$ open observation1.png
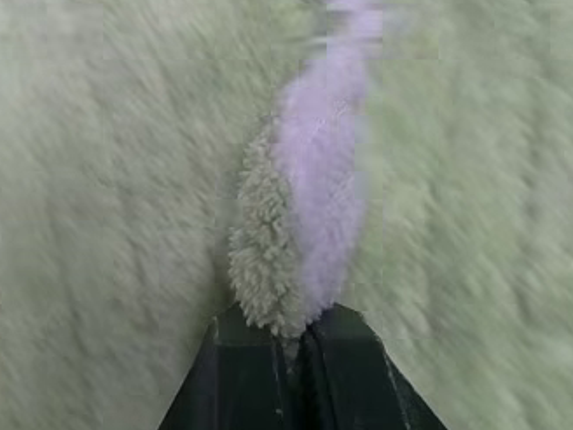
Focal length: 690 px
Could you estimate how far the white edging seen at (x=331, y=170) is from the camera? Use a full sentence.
The depth of the white edging seen at (x=331, y=170) is 0.092 m.
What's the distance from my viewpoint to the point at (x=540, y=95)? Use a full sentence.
Seen from the camera, the point at (x=540, y=95) lies at a depth of 0.102 m.
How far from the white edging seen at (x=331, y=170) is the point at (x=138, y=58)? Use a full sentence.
Measured in 3D, the distance from the point at (x=138, y=58) to the white edging seen at (x=331, y=170) is 0.038 m.
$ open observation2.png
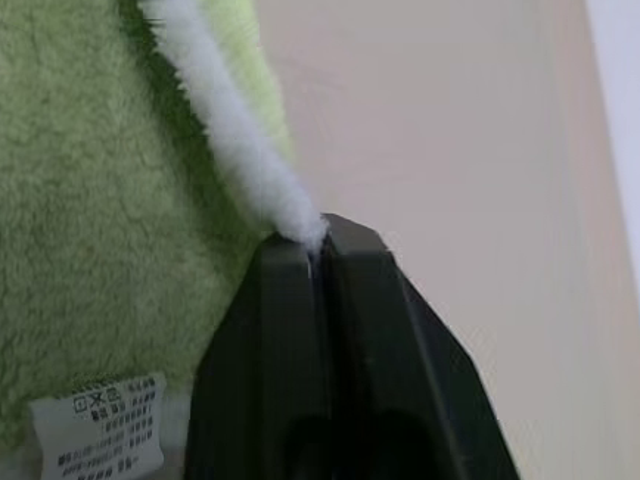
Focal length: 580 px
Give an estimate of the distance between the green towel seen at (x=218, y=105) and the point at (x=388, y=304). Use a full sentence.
Between the green towel seen at (x=218, y=105) and the point at (x=388, y=304), the distance is 0.044 m.
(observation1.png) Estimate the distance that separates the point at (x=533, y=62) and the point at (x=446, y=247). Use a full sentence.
Taking depth into account, the point at (x=533, y=62) and the point at (x=446, y=247) are 0.031 m apart.
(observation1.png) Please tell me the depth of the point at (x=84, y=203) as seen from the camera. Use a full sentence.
The image puts the point at (x=84, y=203) at a depth of 0.102 m.
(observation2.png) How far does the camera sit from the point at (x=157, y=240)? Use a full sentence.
The depth of the point at (x=157, y=240) is 0.097 m.
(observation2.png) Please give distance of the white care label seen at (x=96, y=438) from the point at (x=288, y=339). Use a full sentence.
Going straight from the white care label seen at (x=96, y=438) to the point at (x=288, y=339) covers 0.043 m.
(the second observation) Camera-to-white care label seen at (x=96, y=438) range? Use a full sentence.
Along the camera's viewing axis, the white care label seen at (x=96, y=438) is 0.087 m out.
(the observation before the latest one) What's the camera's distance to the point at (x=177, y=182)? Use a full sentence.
Along the camera's viewing axis, the point at (x=177, y=182) is 0.100 m out.
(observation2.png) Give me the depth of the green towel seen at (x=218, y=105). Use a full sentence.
The green towel seen at (x=218, y=105) lies at roughly 0.092 m from the camera.
